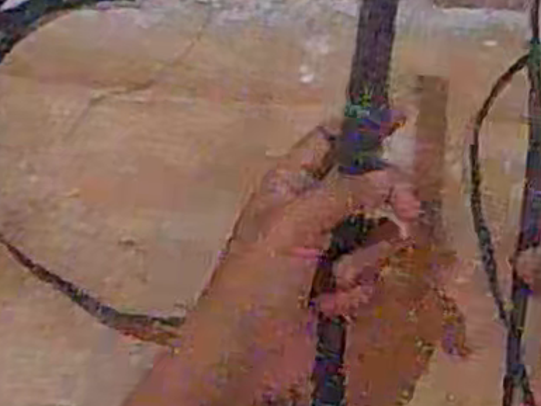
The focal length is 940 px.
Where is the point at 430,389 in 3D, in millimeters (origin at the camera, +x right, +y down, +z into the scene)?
(75, 87, 430)

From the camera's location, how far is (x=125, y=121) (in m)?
0.523

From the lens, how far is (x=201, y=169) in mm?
502

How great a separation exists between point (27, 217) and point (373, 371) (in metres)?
0.195

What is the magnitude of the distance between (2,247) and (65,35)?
13.4 cm

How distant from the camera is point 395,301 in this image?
45.0 centimetres

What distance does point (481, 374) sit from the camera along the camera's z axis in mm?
432

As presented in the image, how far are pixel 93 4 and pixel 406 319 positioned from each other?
10.23 inches

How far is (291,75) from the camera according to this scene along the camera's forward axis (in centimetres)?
52.6

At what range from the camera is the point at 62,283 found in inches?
18.66

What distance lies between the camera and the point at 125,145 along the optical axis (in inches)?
20.23

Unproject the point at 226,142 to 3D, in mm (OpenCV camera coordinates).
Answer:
(-23, -32, 509)

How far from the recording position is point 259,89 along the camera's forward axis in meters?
0.526

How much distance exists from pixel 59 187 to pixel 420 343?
205 mm

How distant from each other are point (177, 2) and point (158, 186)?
0.121 m

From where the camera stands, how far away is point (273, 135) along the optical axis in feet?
1.665

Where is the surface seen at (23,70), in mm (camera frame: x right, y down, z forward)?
(-135, -72, 536)
